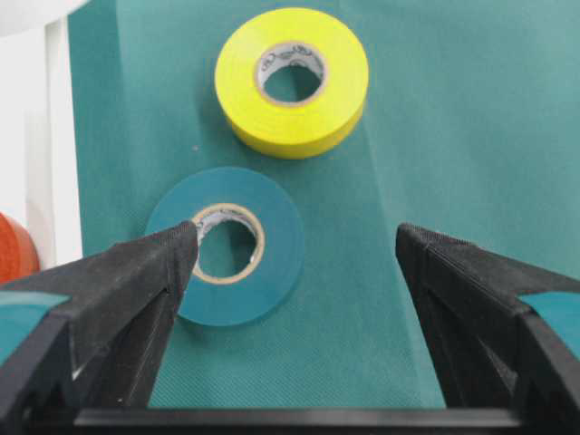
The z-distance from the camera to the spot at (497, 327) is 98 millimetres.
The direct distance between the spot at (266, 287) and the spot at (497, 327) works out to 158 millimetres.
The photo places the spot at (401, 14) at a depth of 307 millimetres.
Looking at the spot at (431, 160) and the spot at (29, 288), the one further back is the spot at (431, 160).
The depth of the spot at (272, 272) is 251 millimetres.
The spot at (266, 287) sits 249 millimetres from the camera.
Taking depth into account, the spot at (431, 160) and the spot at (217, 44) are 128 millimetres apart.
